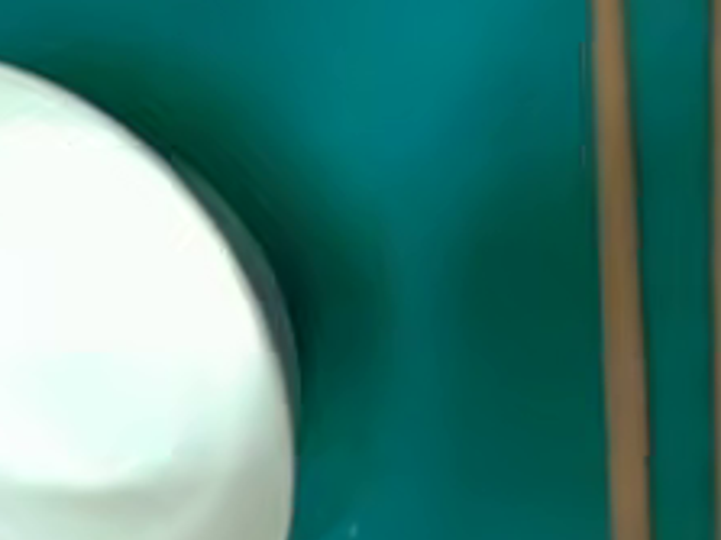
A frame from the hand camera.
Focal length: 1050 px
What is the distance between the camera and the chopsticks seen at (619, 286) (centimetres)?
18.6 cm.
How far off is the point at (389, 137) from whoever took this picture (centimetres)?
19.1 cm.
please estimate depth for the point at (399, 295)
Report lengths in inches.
7.7 in.
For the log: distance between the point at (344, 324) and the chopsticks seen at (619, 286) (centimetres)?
5.1 cm.
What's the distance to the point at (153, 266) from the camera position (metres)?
0.201 m.
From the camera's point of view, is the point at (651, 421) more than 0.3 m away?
No.
